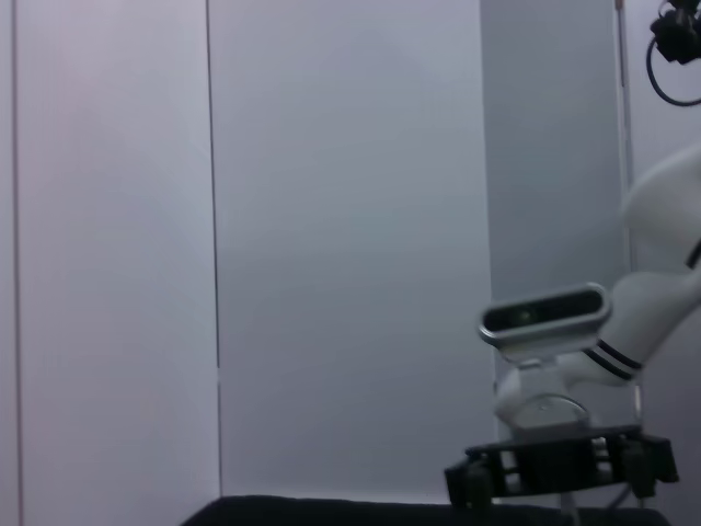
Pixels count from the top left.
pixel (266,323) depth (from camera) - 991 millimetres
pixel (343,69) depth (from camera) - 964 millimetres
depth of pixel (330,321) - 970 millimetres
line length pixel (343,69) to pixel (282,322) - 379 millimetres
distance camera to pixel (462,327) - 931 millimetres
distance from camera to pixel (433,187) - 947 millimetres
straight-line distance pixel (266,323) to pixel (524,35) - 563 millimetres
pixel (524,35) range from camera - 973 millimetres
